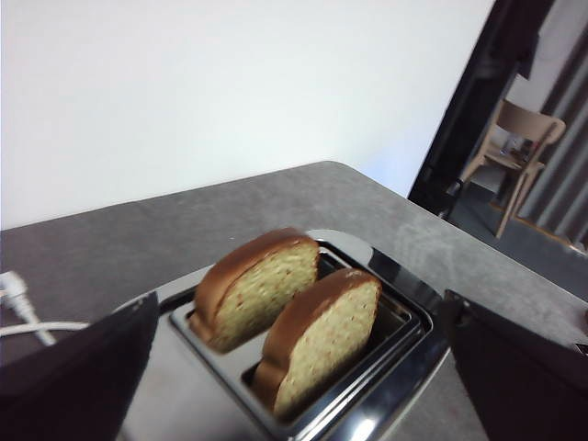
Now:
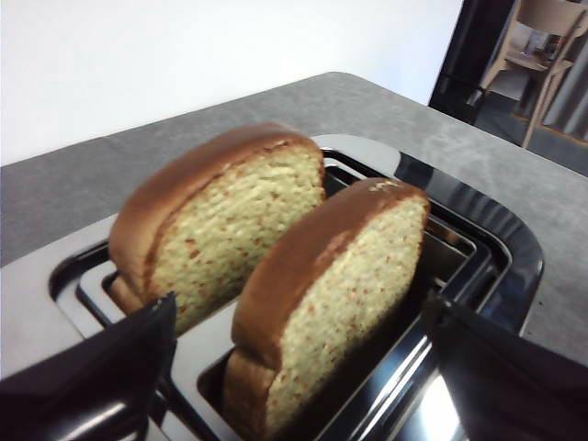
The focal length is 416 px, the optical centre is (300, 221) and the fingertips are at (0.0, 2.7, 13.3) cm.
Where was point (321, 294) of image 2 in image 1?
[313, 333]
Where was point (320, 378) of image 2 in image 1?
[305, 389]
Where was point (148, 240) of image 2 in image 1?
[221, 293]
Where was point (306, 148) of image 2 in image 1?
[310, 244]
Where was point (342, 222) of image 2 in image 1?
[328, 293]
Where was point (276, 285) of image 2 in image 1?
[290, 324]
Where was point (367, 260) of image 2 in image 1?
[340, 316]
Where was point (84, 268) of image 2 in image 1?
[174, 306]
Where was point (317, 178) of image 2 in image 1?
[314, 262]
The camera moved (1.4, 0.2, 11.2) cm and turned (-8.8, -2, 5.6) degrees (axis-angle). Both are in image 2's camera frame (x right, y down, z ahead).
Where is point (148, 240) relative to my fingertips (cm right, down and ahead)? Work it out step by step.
Same point in image 1: (221, 293)
Lens distortion: small
Corrected for the turn = (221, 293) rotated by (8.8, 2, -5.6) degrees = (241, 235)
Parallax in x = 241 - 148 = 93 px
Pixels from centre = 241 - 300 = -59 px
Depth = (focal length * move right - pixels from centre * move ahead) / parallax = (416 * 1.4 - (-59) * 11.2) / 93 = (582.4 - (-660.8)) / 93 = 1243.2 / 93 = 13.4 cm
Right of the camera = (x - centre x) * depth / focal length = (148 - 300) * 13.4 / 416 = -4.9 cm
Down from the camera = (y - centre y) * depth / focal length = (240 - 221) * 13.4 / 416 = 0.6 cm
From the fingertips = (right, down, depth) - fingertips = (-4.9, 0.6, 13.4) - (0.0, 2.7, 13.3) = (-4.9, -2.1, 0.1) cm
Would the fingertips close on that exact spot? no
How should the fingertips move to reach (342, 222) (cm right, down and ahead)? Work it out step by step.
Same point in image 1: (328, 293)
Lens distortion: small
Corrected for the turn = (328, 293) rotated by (8.8, 2, -5.6) degrees = (346, 225)
Parallax in x = 346 - 342 = 4 px, too small to triangulate
Estimated depth: about 13.0 cm
Right of the camera = (x - centre x) * depth / focal length = (342 - 300) * 13.0 / 416 = 1.3 cm
Down from the camera = (y - centre y) * depth / focal length = (222 - 221) * 13.0 / 416 = 0.0 cm
From the fingertips = (right, down, depth) - fingertips = (1.3, 0.0, 13.0) - (0.0, 2.7, 13.3) = (1.3, -2.7, -0.3) cm
Would the fingertips close on that exact spot? no
